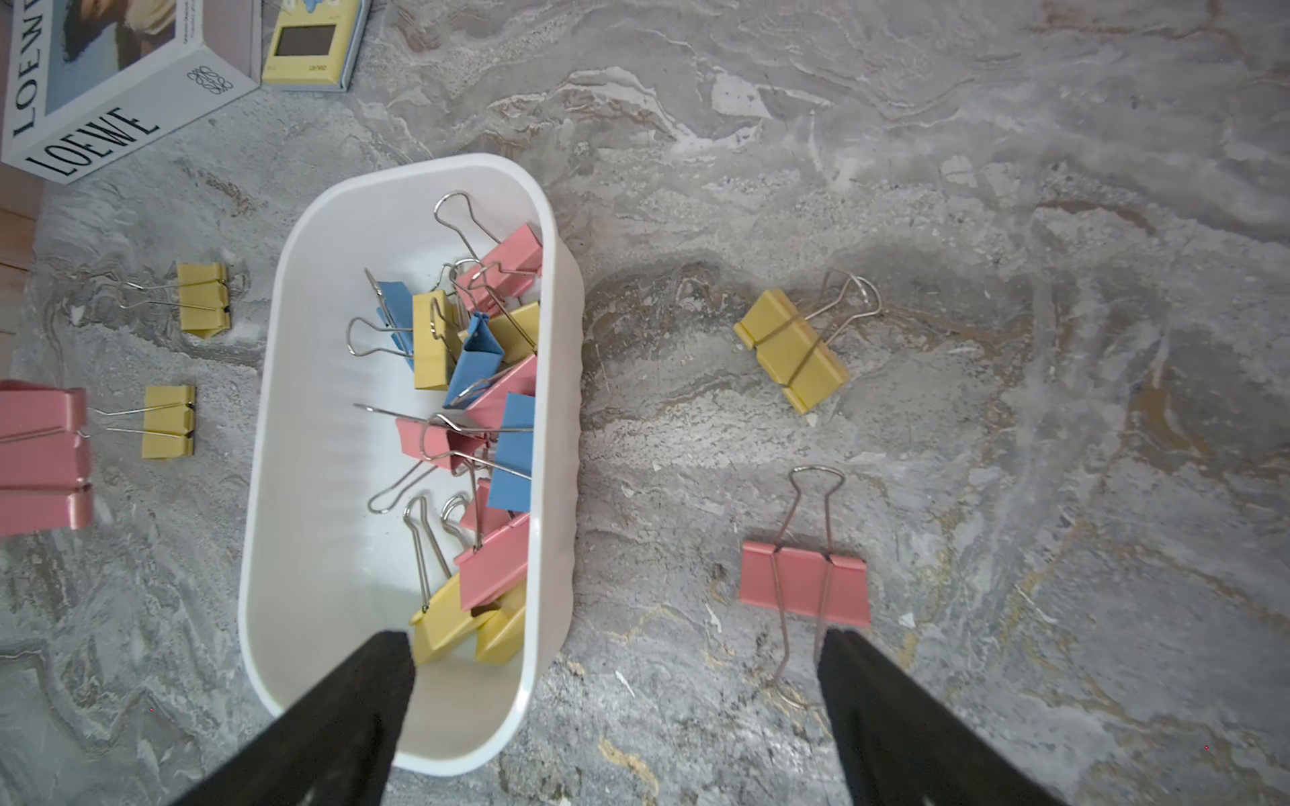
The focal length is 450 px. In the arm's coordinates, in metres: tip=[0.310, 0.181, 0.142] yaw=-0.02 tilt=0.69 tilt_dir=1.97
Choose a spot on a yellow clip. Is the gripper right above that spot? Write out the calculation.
Yellow clip: at (499, 642)
Going straight down, the gripper lands at: (708, 552)
Offset right in the image ≈ -0.100 m
Offset up in the image ≈ -0.043 m
Image right, in the arm's axes = (cos(yaw), sin(yaw)) = (cos(-0.02), sin(-0.02)) = (1.000, -0.020)
Image up, in the arm's axes = (-sin(yaw), cos(yaw)) = (0.020, 1.000)
Move = offset right × image right + offset up × image up = -0.100 × (1.000, -0.020) + (-0.043) × (0.020, 1.000) = (-0.101, -0.041) m
New position = tip + move = (0.310, 0.181) + (-0.101, -0.041) = (0.209, 0.140) m
Distance to move = √((-0.101)² + (-0.041)²) = 0.109 m
Lined up (within 0.02 m)? 0.109 ≥ 0.02, so no
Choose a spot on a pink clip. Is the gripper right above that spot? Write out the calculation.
Pink clip: at (490, 566)
Going straight down, the gripper lands at: (708, 552)
Offset right in the image ≈ -0.100 m
Offset up in the image ≈ -0.007 m
Image right, in the arm's axes = (cos(yaw), sin(yaw)) = (cos(-0.02), sin(-0.02)) = (1.000, -0.020)
Image up, in the arm's axes = (-sin(yaw), cos(yaw)) = (0.020, 1.000)
Move = offset right × image right + offset up × image up = -0.100 × (1.000, -0.020) + (-0.007) × (0.020, 1.000) = (-0.100, -0.005) m
New position = tip + move = (0.310, 0.181) + (-0.100, -0.005) = (0.210, 0.176) m
Distance to move = √((-0.100)² + (-0.005)²) = 0.100 m
Lined up (within 0.02 m)? 0.100 ≥ 0.02, so no
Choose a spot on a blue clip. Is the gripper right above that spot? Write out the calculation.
Blue clip: at (481, 350)
Going straight down, the gripper lands at: (708, 552)
Offset right in the image ≈ -0.108 m
Offset up in the image ≈ 0.093 m
Image right, in the arm's axes = (cos(yaw), sin(yaw)) = (cos(-0.02), sin(-0.02)) = (1.000, -0.020)
Image up, in the arm's axes = (-sin(yaw), cos(yaw)) = (0.020, 1.000)
Move = offset right × image right + offset up × image up = -0.108 × (1.000, -0.020) + 0.093 × (0.020, 1.000) = (-0.106, 0.095) m
New position = tip + move = (0.310, 0.181) + (-0.106, 0.095) = (0.204, 0.276) m
Distance to move = √((-0.106)² + 0.095²) = 0.142 m
Lined up (within 0.02 m)? 0.142 ≥ 0.02, so no
